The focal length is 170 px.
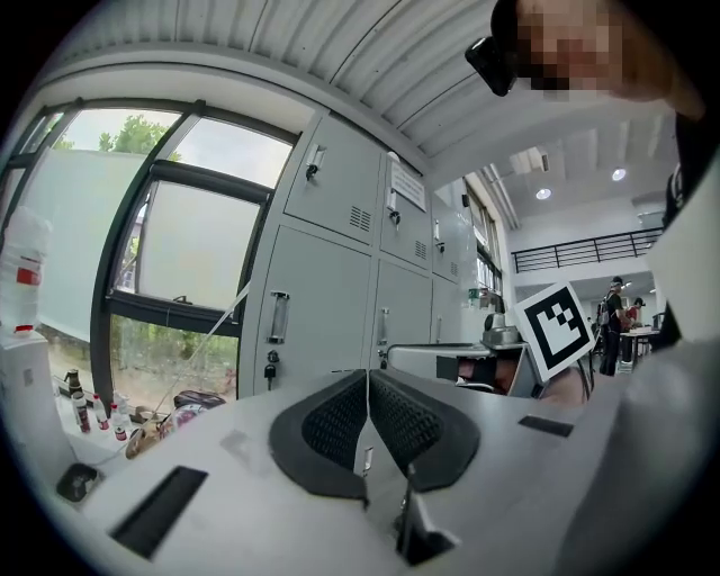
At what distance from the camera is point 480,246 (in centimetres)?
328.4

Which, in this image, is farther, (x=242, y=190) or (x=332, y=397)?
(x=242, y=190)

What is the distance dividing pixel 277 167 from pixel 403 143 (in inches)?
44.94

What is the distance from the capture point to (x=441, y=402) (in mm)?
65

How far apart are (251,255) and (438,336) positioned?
41.63 inches

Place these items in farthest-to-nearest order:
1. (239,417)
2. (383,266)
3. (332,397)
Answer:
1. (383,266)
2. (332,397)
3. (239,417)

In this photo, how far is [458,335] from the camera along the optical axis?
767 millimetres

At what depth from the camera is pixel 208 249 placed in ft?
2.620

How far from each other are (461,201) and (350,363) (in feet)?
9.646

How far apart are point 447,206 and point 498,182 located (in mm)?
5049

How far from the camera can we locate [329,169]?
16.79 inches

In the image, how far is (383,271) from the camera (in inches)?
19.97

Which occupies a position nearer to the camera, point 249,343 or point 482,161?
point 249,343

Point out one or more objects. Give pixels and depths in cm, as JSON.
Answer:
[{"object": "lockers", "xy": [321, 293], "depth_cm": 38.7}]

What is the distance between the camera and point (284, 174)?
0.351 metres

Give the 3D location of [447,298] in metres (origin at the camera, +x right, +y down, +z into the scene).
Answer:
(0.385, 0.052, 0.723)

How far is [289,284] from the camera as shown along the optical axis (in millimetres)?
347

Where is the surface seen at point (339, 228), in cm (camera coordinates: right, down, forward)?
(-6.1, -15.4, 43.1)
